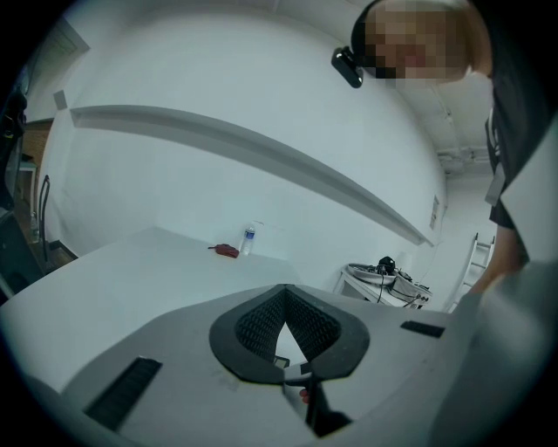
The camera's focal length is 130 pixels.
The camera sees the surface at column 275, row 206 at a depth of 83.5 cm.
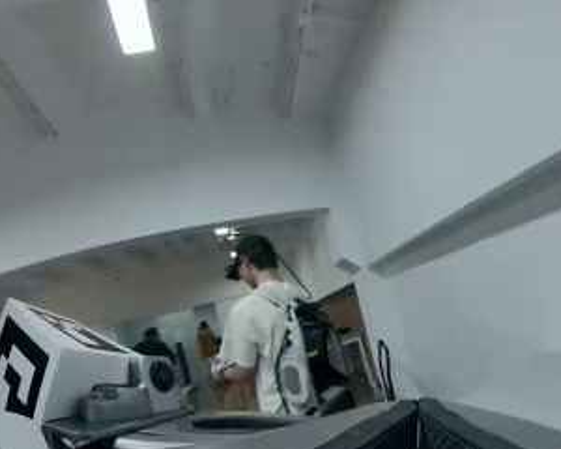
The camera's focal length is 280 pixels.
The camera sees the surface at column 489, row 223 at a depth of 92.7 cm.
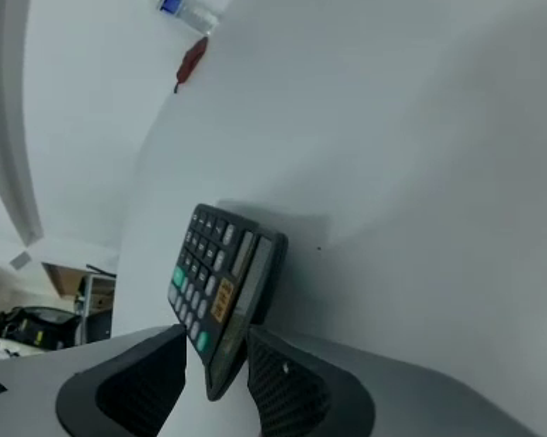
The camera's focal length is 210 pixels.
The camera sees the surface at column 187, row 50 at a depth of 54.0 cm.
